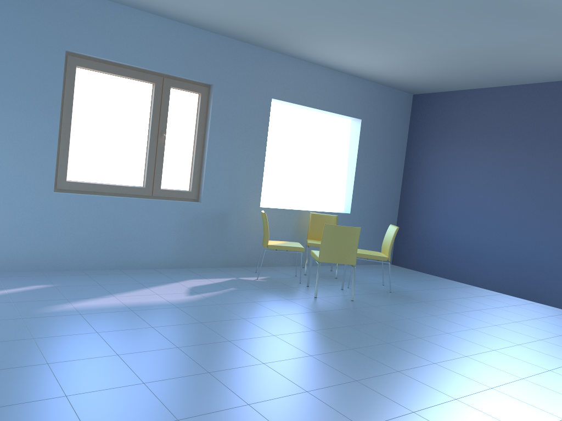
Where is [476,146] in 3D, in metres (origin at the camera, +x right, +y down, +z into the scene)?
(2.49, -0.82, 6.20)

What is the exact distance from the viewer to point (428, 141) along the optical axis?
22.3 feet

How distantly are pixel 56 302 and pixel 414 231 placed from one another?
490 centimetres

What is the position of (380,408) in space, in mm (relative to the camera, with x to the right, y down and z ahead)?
(483, 963, 2362)

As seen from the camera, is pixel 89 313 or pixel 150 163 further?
pixel 150 163

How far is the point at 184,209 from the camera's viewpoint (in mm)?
5115

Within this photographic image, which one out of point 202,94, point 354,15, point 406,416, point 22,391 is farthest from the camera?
point 202,94

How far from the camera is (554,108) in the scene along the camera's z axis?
215 inches

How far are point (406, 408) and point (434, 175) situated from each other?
476 cm

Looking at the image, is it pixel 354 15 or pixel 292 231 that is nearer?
pixel 354 15

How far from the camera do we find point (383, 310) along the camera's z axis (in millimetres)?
4335

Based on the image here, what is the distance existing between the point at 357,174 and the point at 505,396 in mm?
4173

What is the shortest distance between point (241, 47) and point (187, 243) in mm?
2205

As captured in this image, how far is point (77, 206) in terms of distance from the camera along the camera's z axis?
448 cm

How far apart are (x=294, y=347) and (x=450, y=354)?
1095 millimetres

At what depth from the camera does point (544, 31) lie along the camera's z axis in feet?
13.1

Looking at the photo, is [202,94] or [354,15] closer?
[354,15]

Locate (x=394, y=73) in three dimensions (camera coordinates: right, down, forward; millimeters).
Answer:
(1385, -1673, 5948)

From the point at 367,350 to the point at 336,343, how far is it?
0.21 m

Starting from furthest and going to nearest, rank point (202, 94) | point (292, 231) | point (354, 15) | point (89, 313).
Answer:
point (292, 231)
point (202, 94)
point (354, 15)
point (89, 313)

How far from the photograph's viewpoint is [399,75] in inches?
236

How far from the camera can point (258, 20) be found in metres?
4.52

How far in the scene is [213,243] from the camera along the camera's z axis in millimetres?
5375
